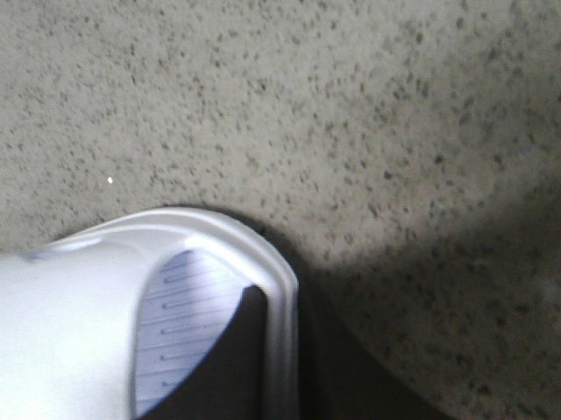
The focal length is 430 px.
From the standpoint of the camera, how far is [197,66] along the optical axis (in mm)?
163

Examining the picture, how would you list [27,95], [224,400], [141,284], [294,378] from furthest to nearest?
[27,95] > [141,284] > [294,378] > [224,400]

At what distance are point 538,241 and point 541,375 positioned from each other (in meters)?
0.031

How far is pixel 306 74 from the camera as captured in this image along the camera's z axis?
0.139m

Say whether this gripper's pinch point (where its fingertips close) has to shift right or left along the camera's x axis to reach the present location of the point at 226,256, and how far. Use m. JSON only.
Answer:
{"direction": "left", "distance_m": 0.018}

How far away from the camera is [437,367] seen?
0.112m

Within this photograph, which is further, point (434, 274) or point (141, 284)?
point (141, 284)

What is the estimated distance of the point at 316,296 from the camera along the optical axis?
4.15 inches

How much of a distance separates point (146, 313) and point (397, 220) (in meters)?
0.091

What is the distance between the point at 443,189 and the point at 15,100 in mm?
219

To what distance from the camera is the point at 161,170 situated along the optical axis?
16.9 cm

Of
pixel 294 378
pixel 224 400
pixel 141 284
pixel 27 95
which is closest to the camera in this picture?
pixel 224 400

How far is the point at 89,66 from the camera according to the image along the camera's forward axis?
196 mm

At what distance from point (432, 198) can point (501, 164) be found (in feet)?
0.061

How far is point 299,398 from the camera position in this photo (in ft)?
0.289

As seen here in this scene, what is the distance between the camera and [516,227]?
4.17 inches

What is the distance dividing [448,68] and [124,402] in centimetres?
13.3

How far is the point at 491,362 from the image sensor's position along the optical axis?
10.6 cm

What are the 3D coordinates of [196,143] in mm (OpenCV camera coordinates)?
(-33, -22, 160)

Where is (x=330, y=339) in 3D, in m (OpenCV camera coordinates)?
(0.009, 0.027, 0.085)

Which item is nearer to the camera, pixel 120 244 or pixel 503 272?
pixel 503 272

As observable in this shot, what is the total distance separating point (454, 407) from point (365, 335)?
2.7 cm

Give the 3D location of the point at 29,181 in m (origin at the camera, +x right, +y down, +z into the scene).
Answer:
(-0.125, -0.010, 0.213)

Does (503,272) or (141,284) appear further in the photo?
(141,284)

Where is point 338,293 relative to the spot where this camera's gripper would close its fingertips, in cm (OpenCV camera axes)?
(1.6, -0.4, 1.0)

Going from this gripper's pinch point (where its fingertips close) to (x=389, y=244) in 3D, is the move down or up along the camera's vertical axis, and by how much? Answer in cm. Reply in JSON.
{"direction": "up", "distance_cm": 1.9}

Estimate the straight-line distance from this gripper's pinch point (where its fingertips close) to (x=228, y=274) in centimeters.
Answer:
3.0
